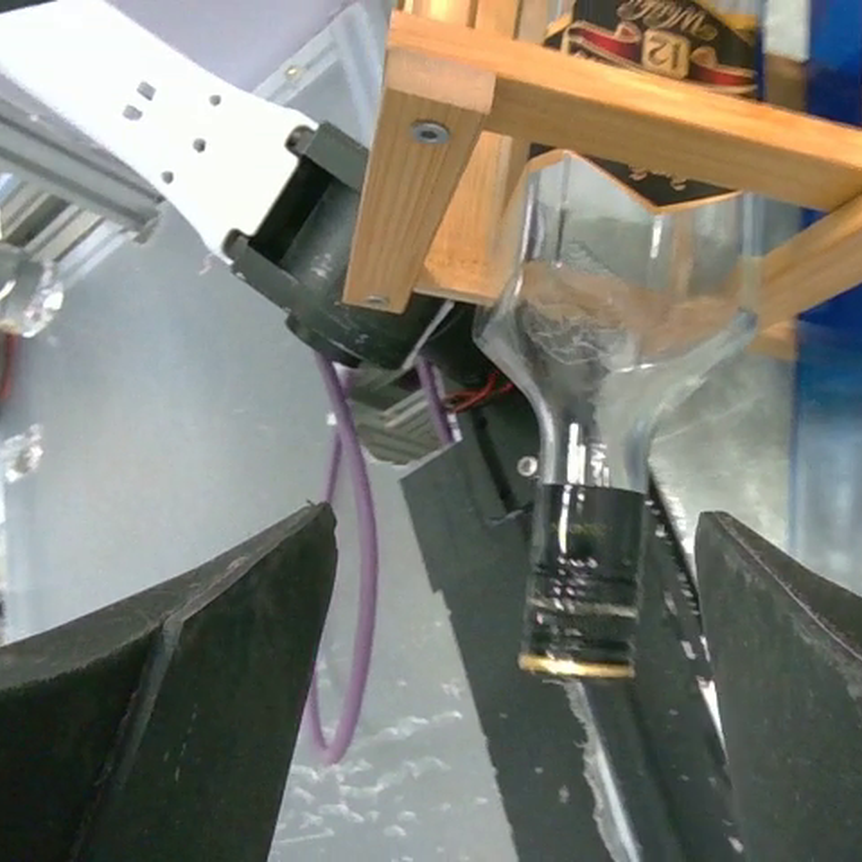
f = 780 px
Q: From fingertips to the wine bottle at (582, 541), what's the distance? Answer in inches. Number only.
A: 1.8
